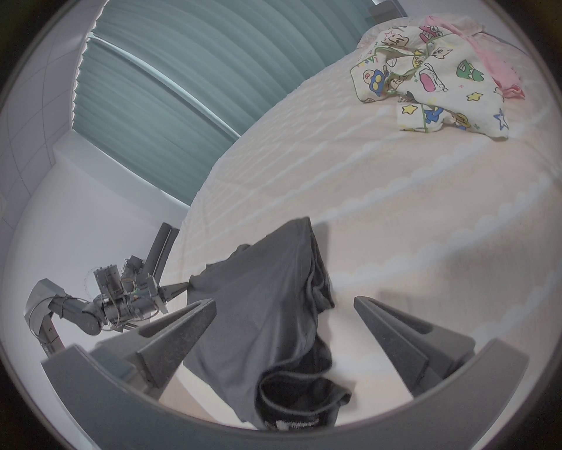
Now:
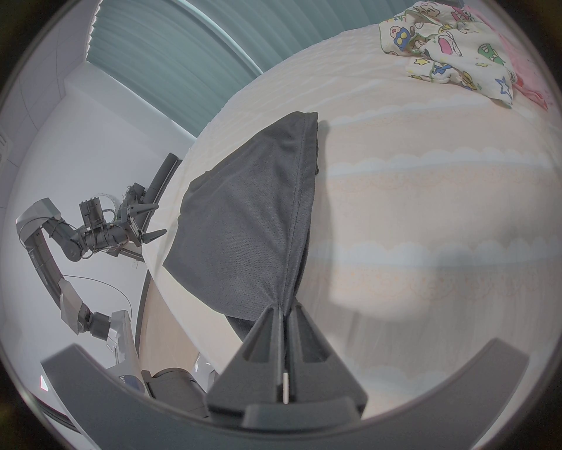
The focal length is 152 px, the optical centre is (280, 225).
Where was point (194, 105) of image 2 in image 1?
[180, 173]
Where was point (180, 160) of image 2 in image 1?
[175, 230]
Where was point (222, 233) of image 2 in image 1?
[255, 351]
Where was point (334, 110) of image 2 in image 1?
[338, 190]
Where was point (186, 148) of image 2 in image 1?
[179, 218]
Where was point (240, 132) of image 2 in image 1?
[235, 211]
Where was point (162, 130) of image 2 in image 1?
[153, 201]
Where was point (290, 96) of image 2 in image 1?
[279, 169]
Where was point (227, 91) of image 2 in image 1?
[209, 157]
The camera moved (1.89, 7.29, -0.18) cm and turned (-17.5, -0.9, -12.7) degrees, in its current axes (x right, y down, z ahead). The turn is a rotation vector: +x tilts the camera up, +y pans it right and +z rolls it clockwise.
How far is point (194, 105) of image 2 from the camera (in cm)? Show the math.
Same point in image 1: (180, 173)
Lens distortion: too large to triangulate
Estimated depth ≈ 151.6 cm
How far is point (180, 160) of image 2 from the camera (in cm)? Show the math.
Same point in image 1: (175, 230)
Lens distortion: too large to triangulate
Estimated depth ≈ 196.5 cm
